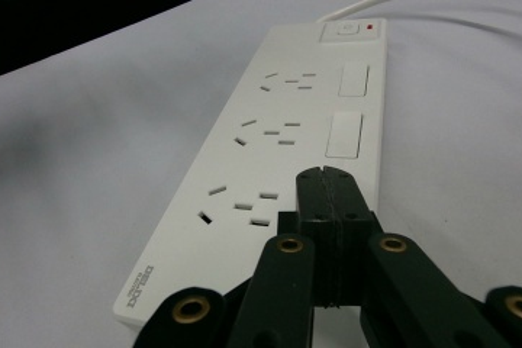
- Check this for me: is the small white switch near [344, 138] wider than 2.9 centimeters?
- No
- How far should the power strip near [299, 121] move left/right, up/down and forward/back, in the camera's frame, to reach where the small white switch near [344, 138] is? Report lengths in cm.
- Right by 2.0 centimeters, down by 1.0 centimeters, back by 1.5 centimeters
